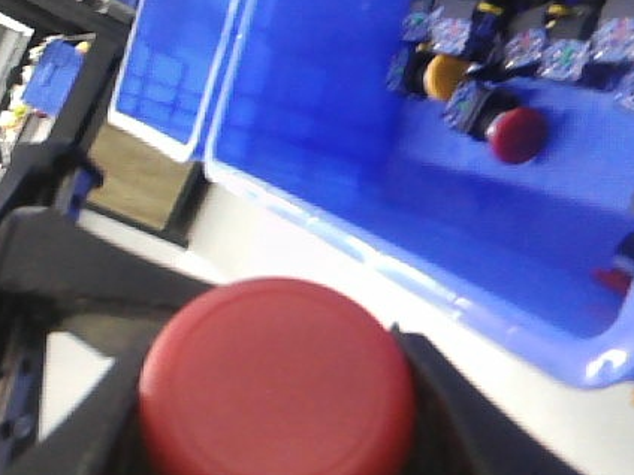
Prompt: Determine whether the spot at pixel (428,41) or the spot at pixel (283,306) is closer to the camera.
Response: The spot at pixel (283,306).

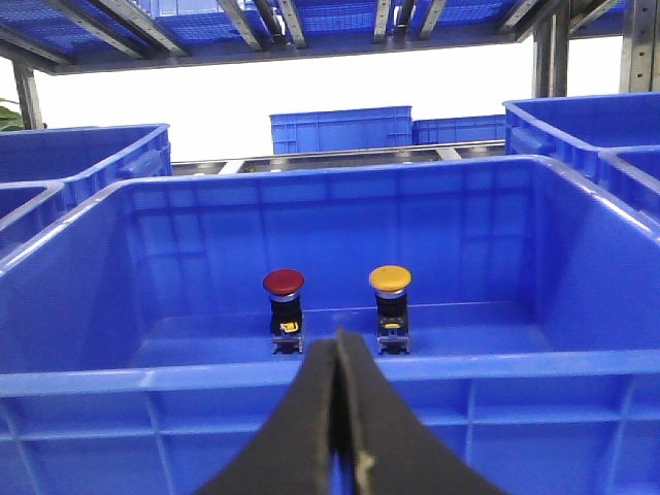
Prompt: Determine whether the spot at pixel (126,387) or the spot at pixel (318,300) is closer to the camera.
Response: The spot at pixel (126,387).

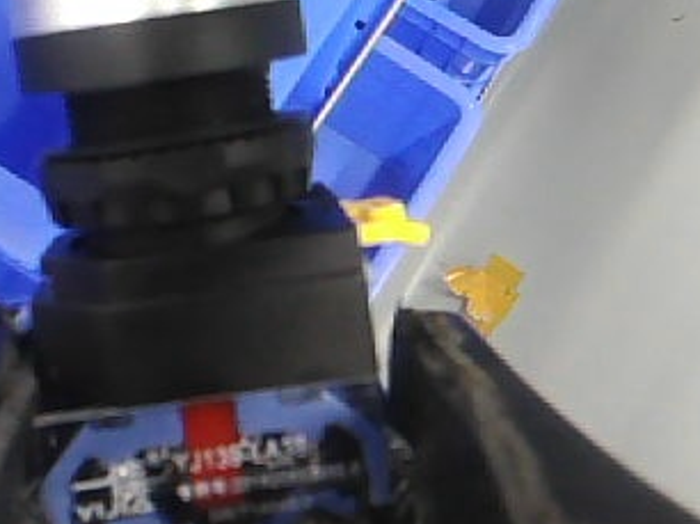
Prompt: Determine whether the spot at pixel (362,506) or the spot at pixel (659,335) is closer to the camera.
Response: The spot at pixel (362,506).

